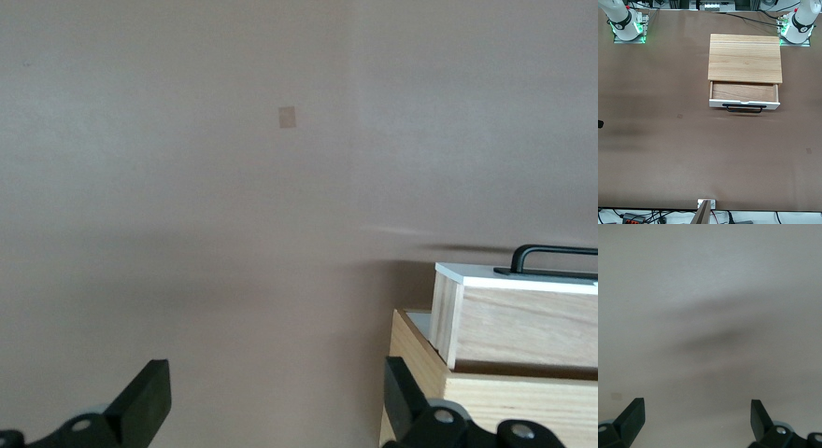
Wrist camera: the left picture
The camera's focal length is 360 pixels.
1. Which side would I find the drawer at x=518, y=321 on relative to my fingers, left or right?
right
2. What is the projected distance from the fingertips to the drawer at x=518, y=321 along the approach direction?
roughly 23.9 centimetres
